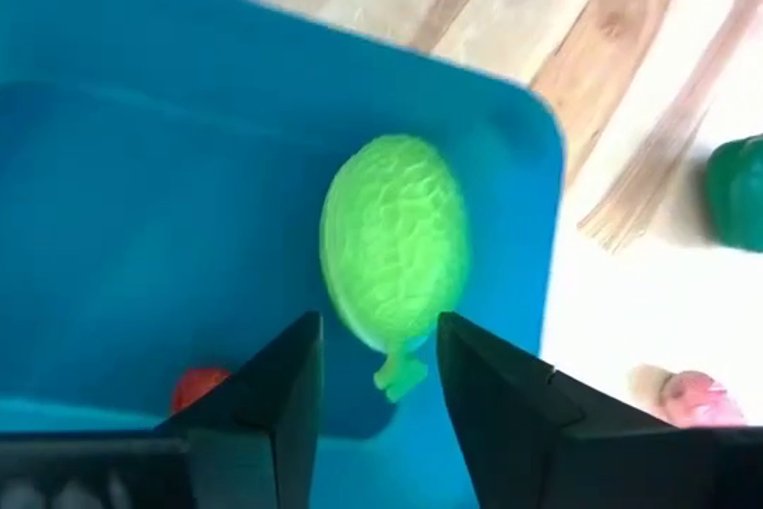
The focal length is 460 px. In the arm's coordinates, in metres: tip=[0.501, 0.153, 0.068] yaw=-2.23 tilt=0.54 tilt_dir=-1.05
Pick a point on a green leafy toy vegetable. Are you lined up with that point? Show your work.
Green leafy toy vegetable: pixel (396, 255)
Going straight down, the gripper lands at: (354, 328)
Offset right in the image ≈ 0.008 m
Offset up in the image ≈ 0.022 m
Image right, in the arm's axes = (cos(yaw), sin(yaw)) = (cos(-2.23), sin(-2.23)) = (-0.612, -0.790)
Image up, in the arm's axes = (-sin(yaw), cos(yaw)) = (0.790, -0.612)
Move = offset right × image right + offset up × image up = 0.008 × (-0.612, -0.790) + 0.022 × (0.790, -0.612) = (0.012, -0.020) m
Target = tip + move = (0.501, 0.153) + (0.012, -0.020) = (0.513, 0.133) m
Distance to move = √(0.012² + (-0.020)²) = 0.023 m
Lined up (within 0.02 m)? 0.023 ≥ 0.02, so no
